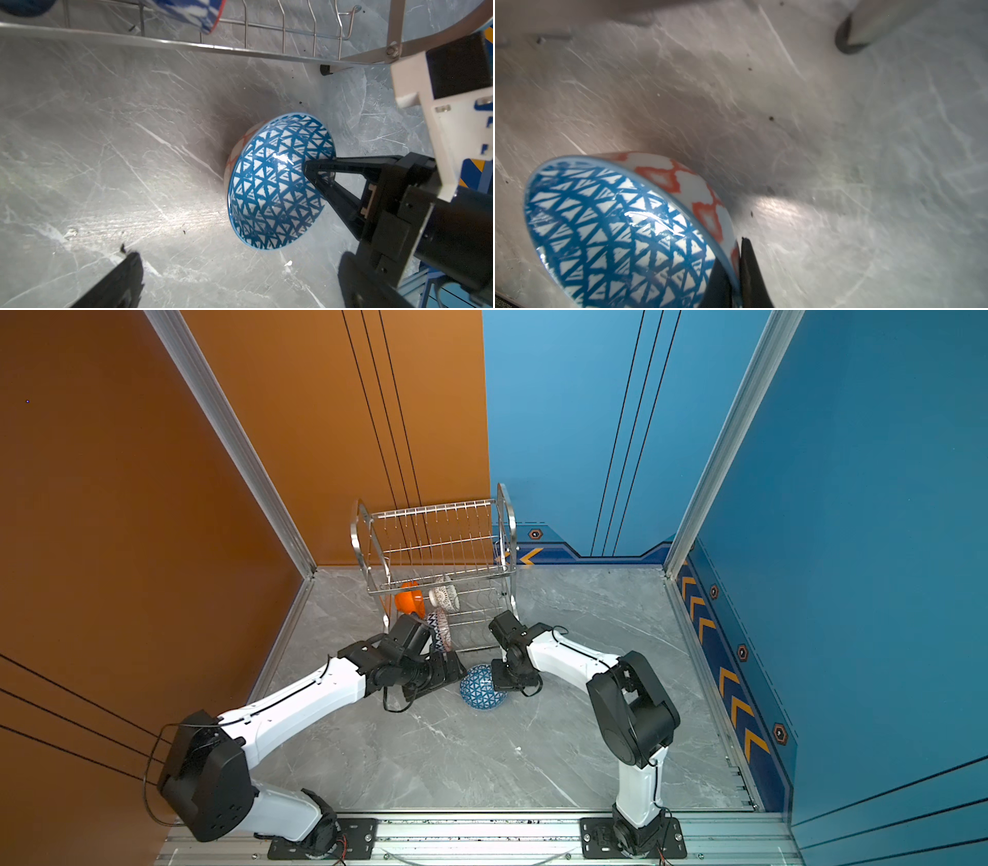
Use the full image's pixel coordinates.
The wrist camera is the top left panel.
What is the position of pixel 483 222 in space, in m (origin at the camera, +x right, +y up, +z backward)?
(0.139, -0.037, -0.126)

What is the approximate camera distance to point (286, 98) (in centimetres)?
23.4

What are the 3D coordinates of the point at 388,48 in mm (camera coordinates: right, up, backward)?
(124, 87, -180)

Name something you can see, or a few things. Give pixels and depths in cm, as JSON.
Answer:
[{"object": "bowl", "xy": [270, 195], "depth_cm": 22.1}]

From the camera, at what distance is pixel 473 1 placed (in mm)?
428

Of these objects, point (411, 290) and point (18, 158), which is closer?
point (18, 158)

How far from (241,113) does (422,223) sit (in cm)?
15.7

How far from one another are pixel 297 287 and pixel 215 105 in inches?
10.78

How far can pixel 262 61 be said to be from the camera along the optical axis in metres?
0.209

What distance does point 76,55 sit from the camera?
0.450ft

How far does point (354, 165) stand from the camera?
6.92 inches

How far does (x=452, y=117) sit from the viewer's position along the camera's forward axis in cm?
12.5

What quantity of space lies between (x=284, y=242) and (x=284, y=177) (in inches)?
2.37

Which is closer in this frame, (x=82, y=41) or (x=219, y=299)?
(x=82, y=41)

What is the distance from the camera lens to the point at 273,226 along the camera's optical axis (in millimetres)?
213

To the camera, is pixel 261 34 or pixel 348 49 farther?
pixel 348 49

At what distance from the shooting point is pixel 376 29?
0.290 meters

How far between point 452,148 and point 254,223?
0.514 feet
